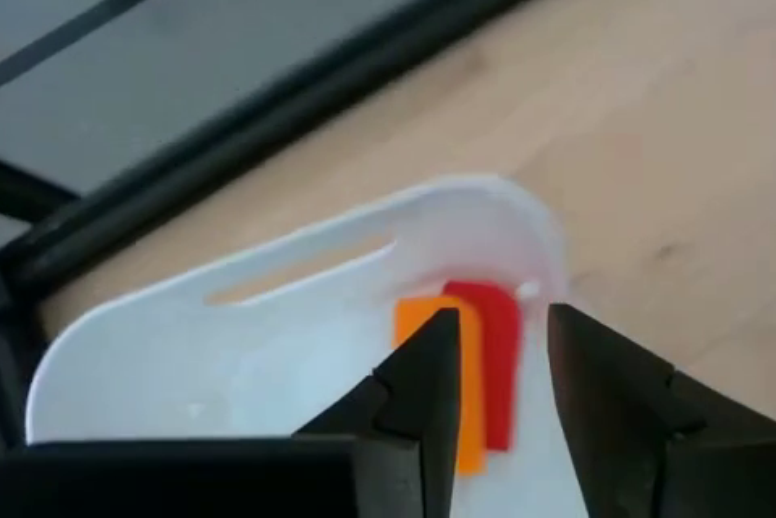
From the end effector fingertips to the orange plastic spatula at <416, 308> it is 0.09 m.
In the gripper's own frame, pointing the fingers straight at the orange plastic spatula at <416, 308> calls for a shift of 0.02 m left and 0.04 m down.
